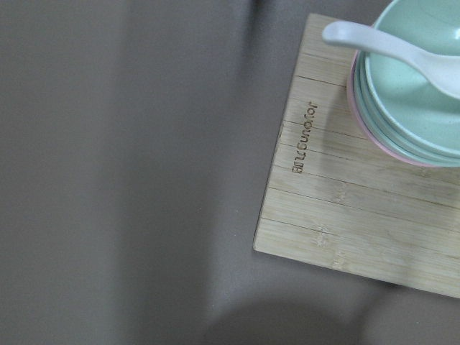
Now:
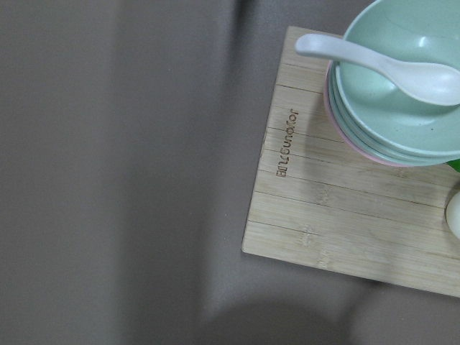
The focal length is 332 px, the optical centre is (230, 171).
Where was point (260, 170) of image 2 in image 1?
[275, 166]
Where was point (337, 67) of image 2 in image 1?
[367, 57]
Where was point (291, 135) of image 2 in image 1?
[309, 129]
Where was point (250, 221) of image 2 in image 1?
[263, 219]
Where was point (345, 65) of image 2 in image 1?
[374, 56]
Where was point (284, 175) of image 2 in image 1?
[300, 171]
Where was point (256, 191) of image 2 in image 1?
[270, 187]
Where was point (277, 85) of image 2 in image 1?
[296, 76]
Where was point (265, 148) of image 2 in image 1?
[281, 142]
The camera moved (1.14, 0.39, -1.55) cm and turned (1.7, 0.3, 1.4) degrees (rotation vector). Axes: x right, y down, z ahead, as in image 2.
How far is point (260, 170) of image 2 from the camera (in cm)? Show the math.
Match in image 1: (275, 166)
Lens distortion: small
Without the rotation = (275, 166) rotated by (-1.7, -0.3, -1.4) degrees = (273, 175)
Disparity in x = 273 − 260 = 13 px
Pixels from centre = 273 − 230 = 43 px
Depth = (focal length × move right − pixels from centre × move ahead) / disparity = (332 × 1.14 − 43 × (-1.55)) / 13 = (378.48 − (-66.65)) / 13 = 445.13 / 13 = 34.2 cm
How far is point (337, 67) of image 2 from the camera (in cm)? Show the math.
Match in image 1: (367, 57)
Lens distortion: small
Without the rotation = (367, 57) rotated by (-1.7, -0.3, -1.4) degrees = (361, 65)
Disparity in x = 361 − 337 = 24 px
Pixels from centre = 361 − 230 = 131 px
Depth = (focal length × move right − pixels from centre × move ahead) / disparity = (332 × 1.14 − 131 × (-1.55)) / 24 = (378.48 − (-203.05)) / 24 = 581.53 / 24 = 24.2 cm
